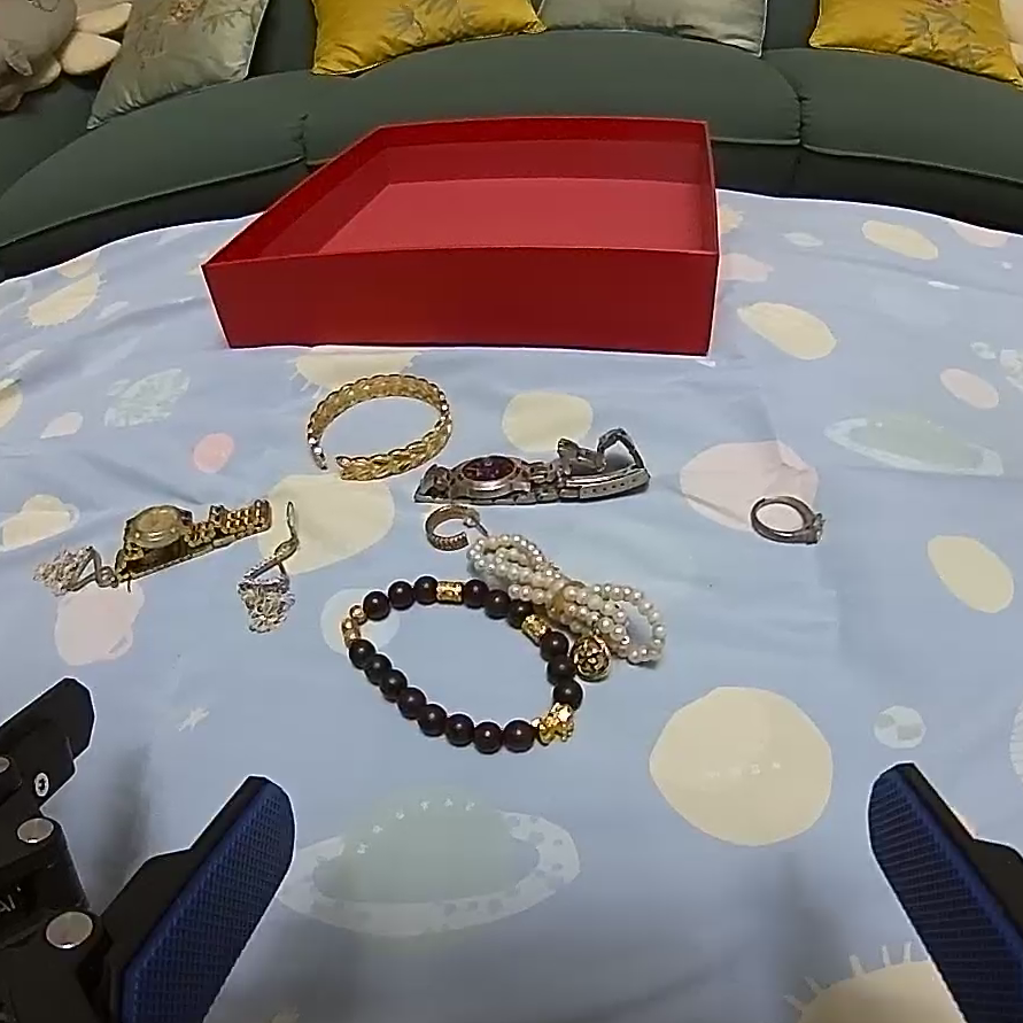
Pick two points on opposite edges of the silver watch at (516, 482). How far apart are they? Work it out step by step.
Physical size ≈ 7.9 cm
Edge pixels: (422, 501), (643, 458)
Size in the image = √((643 - 422)² + (501 - 458)²) = 225 px
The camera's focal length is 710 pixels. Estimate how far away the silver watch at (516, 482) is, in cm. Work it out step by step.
Distance = focal length · physical size / size in the image = 710 · 7.9 / 225 = 24.9 cm
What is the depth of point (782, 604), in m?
0.207
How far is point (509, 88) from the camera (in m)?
0.817
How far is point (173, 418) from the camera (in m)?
0.284
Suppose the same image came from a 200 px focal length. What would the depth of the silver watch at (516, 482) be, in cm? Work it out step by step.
Distance = focal length · physical size / size in the image = 200 · 7.9 / 225 = 7.0 cm
